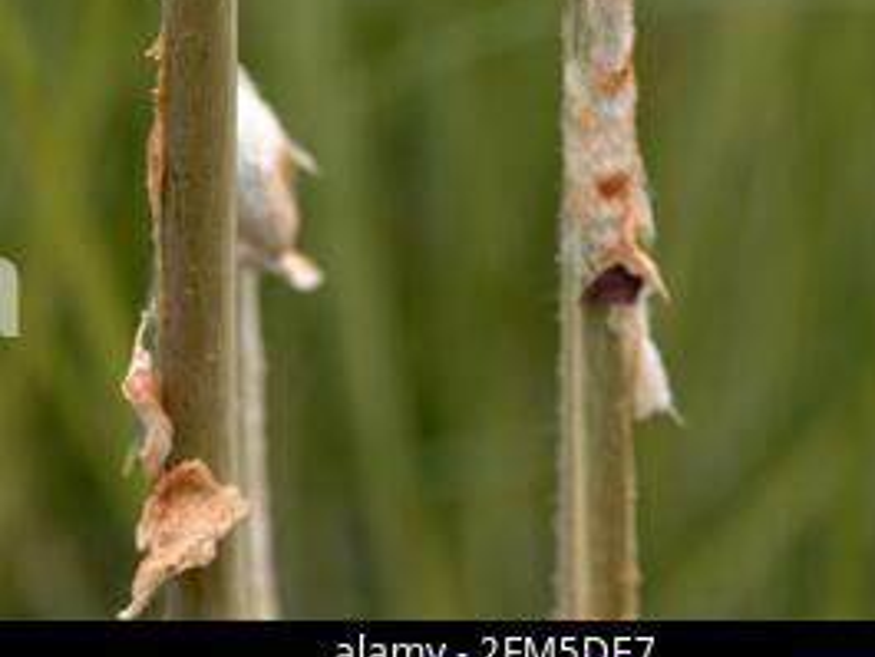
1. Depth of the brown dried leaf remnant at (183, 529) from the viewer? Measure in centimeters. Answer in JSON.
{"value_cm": 39.5}
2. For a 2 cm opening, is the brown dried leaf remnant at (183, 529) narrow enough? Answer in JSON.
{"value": true}
